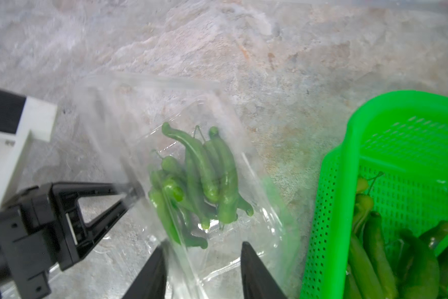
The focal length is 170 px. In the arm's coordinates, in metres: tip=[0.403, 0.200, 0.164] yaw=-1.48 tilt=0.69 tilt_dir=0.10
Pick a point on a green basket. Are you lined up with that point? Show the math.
Green basket: pixel (404, 138)
Spot straight below the gripper: (211, 217)
Error right in the picture ≈ 0.231 m
Error up in the picture ≈ 0.092 m
Picture right, in the arm's axes = (cos(yaw), sin(yaw)) = (cos(-1.48), sin(-1.48)) = (0.091, -0.996)
Picture up, in the arm's axes = (-sin(yaw), cos(yaw)) = (0.996, 0.091)
Move = error right × picture right + error up × picture up = 0.231 × (0.091, -0.996) + 0.092 × (0.996, 0.091) = (0.113, -0.222) m
Target = tip + move = (0.403, 0.200) + (0.113, -0.222) = (0.516, -0.022) m
Distance to move = √(0.113² + (-0.222)²) = 0.249 m
Lined up (within 0.02 m)? 0.249 ≥ 0.02, so no
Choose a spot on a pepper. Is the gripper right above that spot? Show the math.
Pepper: pixel (373, 240)
Spot straight below the gripper: (211, 217)
Error right in the picture ≈ 0.185 m
Error up in the picture ≈ -0.017 m
Picture right, in the arm's axes = (cos(yaw), sin(yaw)) = (cos(-1.48), sin(-1.48)) = (0.091, -0.996)
Picture up, in the arm's axes = (-sin(yaw), cos(yaw)) = (0.996, 0.091)
Move = error right × picture right + error up × picture up = 0.185 × (0.091, -0.996) + (-0.017) × (0.996, 0.091) = (0.000, -0.186) m
Target = tip + move = (0.403, 0.200) + (0.000, -0.186) = (0.403, 0.014) m
Distance to move = √(0.000² + (-0.186)²) = 0.186 m
Lined up (within 0.02 m)? 0.186 ≥ 0.02, so no
